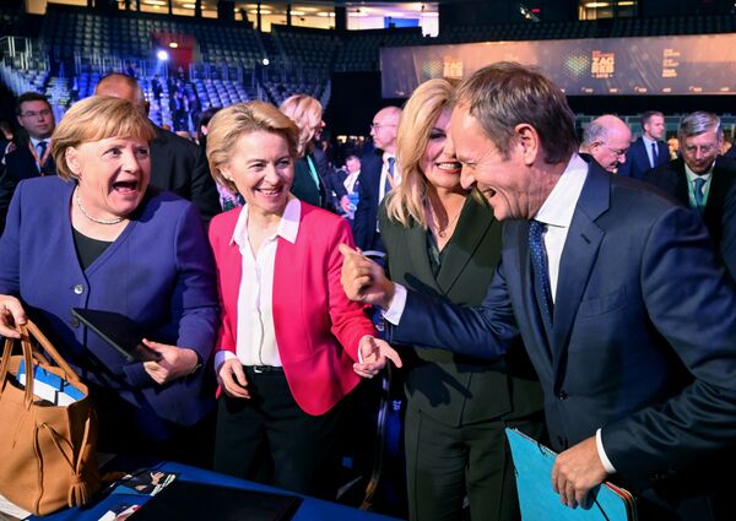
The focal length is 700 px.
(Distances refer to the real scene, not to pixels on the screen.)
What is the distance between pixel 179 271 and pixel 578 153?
3.39 feet

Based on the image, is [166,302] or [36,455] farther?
[166,302]

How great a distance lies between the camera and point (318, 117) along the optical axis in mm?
4391

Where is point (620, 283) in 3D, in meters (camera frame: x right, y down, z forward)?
(0.44, 0.04, 1.24)

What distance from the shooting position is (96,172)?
1.72m

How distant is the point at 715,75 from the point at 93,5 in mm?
18596

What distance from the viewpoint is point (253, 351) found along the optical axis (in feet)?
6.26

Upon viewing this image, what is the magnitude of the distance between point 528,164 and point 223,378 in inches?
38.8

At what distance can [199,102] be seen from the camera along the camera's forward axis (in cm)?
1758

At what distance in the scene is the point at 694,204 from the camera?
4.58 metres

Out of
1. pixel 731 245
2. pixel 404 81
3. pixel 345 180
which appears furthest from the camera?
pixel 404 81

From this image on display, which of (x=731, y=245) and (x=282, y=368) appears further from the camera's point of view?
(x=731, y=245)

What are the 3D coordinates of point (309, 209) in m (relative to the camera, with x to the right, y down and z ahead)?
(-0.17, -0.15, 1.99)

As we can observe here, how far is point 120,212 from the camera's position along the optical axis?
177 cm

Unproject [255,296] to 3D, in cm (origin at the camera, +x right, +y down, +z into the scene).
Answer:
(-31, 10, 191)

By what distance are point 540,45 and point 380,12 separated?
46.5 feet

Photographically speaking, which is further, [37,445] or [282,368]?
[282,368]

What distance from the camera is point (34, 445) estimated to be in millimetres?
1417

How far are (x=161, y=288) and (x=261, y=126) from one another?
0.51 metres

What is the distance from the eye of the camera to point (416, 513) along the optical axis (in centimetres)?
184

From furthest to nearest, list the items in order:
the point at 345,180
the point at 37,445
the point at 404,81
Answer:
the point at 404,81 → the point at 345,180 → the point at 37,445

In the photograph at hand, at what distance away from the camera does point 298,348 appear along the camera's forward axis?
1889mm

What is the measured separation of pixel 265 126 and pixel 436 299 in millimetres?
687
